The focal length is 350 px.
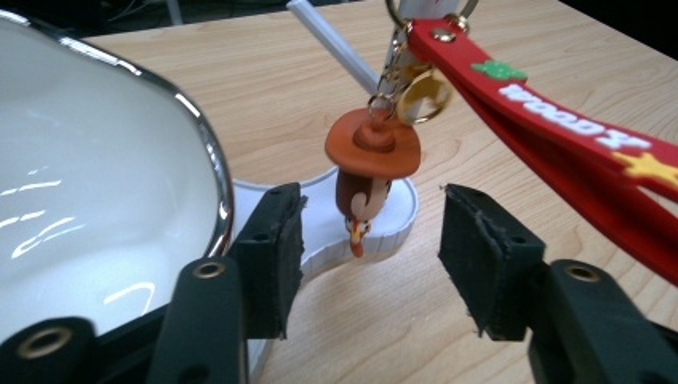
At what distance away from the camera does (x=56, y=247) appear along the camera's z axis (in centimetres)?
15.0

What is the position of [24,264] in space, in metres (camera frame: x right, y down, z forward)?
(-0.132, 0.030, 0.145)

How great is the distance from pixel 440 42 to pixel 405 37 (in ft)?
0.044

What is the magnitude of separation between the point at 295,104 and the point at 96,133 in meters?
0.152

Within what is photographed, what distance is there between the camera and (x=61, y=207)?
14.5 cm

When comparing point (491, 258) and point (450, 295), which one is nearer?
point (491, 258)

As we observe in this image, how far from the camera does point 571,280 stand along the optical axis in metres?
0.064

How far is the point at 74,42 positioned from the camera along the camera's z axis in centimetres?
12.0

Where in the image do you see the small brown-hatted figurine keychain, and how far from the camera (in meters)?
[366,172], 0.124 meters

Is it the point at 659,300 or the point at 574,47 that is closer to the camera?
the point at 659,300

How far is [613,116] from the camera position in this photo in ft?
1.015

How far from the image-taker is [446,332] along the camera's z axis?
6.72 inches

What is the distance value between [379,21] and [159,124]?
31.2cm

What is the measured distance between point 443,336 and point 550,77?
0.980 feet

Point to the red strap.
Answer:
[558, 144]

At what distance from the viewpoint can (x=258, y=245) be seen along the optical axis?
0.239 feet

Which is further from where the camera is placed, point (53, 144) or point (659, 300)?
point (659, 300)

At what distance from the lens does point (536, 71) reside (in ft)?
1.137

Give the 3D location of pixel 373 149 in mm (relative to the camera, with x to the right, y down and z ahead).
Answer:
(12, -15, 126)
